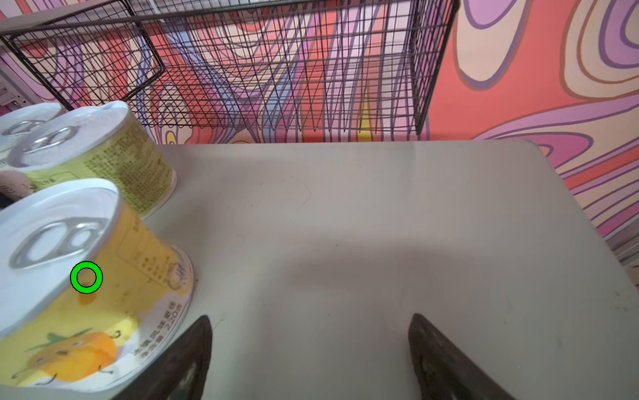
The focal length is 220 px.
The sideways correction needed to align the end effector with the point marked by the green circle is 76 millimetres to the left.
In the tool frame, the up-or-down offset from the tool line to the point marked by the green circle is 29 millimetres up.
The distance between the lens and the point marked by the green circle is 79 millimetres.
